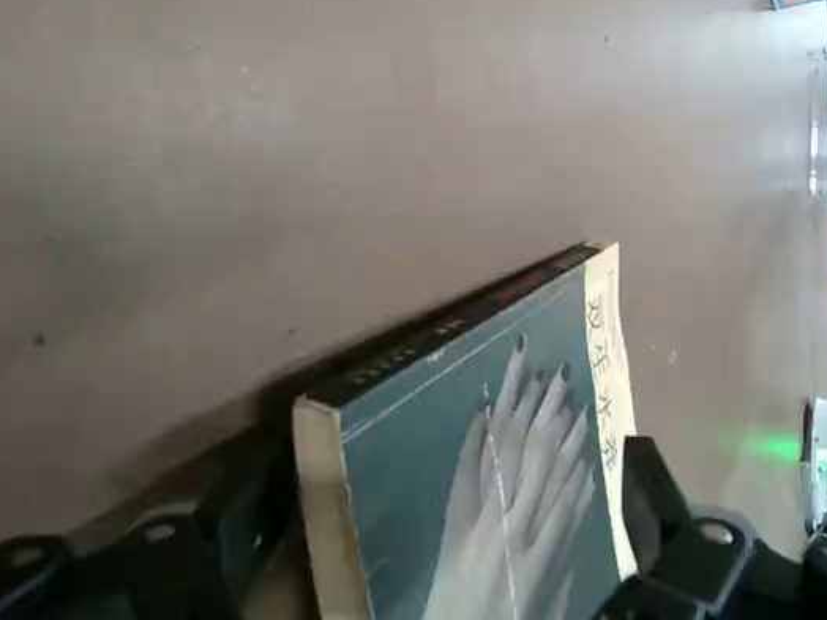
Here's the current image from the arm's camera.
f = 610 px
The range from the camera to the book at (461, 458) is 17.4 cm.
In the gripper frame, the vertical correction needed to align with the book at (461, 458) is 1.1 cm down.
